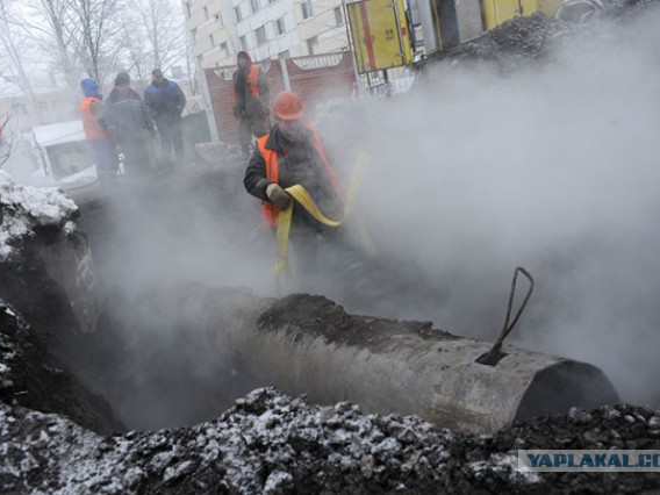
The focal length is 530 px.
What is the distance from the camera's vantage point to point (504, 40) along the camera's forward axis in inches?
278

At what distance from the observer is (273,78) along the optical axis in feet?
44.5

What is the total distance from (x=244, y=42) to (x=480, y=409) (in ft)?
121

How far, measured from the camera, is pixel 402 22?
9204 millimetres

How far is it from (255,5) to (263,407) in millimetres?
35268

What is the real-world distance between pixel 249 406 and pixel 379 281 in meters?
3.19

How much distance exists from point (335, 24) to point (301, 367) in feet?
91.2

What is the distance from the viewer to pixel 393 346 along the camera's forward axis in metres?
2.71

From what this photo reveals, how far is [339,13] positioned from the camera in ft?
90.6

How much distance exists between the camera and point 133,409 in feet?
14.5

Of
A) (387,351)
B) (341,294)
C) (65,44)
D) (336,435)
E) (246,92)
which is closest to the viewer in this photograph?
(336,435)

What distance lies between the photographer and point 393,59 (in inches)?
374

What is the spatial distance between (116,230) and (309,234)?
314cm

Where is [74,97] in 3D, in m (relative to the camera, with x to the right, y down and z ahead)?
(-9.79, -5.78, 20.71)

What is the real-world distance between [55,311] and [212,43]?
127ft

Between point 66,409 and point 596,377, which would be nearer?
point 596,377

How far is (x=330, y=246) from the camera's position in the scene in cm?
535

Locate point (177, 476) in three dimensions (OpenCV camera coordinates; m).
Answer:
(-0.52, 0.79, 1.84)

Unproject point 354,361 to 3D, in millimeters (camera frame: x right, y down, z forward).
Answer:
(132, 601, 2790)

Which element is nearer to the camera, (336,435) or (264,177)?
(336,435)

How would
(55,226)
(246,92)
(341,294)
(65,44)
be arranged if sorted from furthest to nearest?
(65,44)
(246,92)
(341,294)
(55,226)

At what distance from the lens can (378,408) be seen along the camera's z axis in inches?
102

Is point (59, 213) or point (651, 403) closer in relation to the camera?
point (651, 403)
